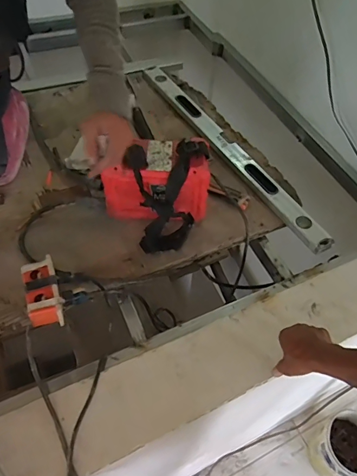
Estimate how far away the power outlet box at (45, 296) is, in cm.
70.1
